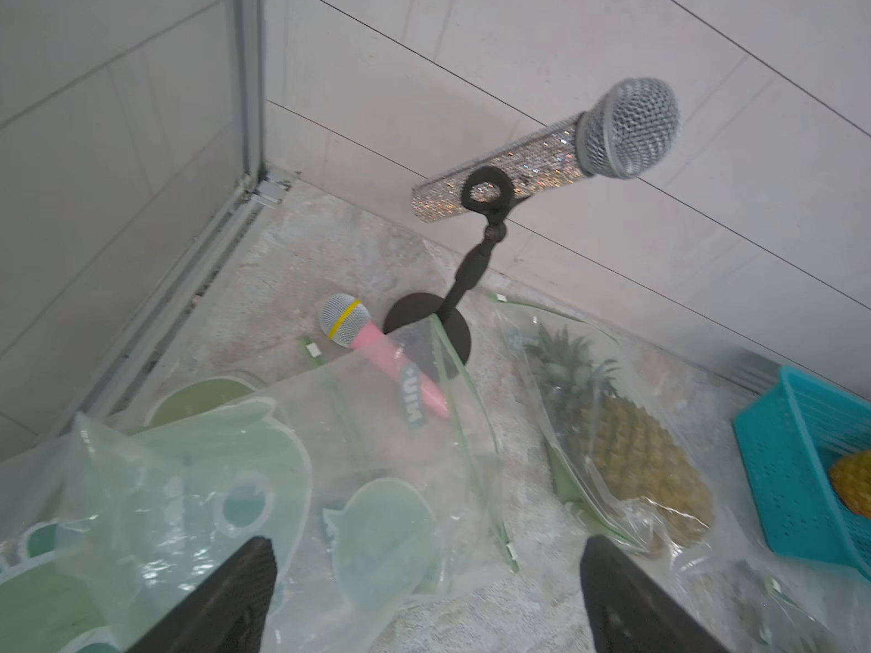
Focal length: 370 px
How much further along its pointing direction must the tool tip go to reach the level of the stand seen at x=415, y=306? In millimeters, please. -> 359 mm
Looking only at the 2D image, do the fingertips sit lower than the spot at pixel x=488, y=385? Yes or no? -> yes
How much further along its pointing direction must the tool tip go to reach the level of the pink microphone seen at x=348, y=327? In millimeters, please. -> 280 mm
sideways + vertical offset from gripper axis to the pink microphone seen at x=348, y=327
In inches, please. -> 3.3 in to the left / 2.9 in down
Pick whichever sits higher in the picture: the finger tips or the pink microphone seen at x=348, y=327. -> the pink microphone seen at x=348, y=327
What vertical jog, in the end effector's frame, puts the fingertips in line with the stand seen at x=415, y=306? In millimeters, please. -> 86 mm down
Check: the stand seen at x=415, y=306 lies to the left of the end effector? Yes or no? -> yes
